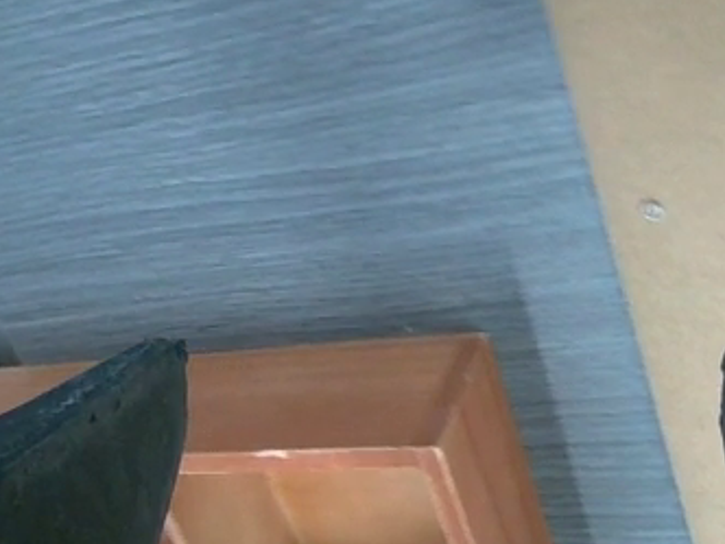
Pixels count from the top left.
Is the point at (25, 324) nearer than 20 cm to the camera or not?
nope
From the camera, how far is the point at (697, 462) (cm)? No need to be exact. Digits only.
26
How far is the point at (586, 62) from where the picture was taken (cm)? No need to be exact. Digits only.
21
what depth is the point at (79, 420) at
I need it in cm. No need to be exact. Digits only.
11
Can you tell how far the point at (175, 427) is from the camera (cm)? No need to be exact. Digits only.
15
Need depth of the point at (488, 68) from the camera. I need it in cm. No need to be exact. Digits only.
22
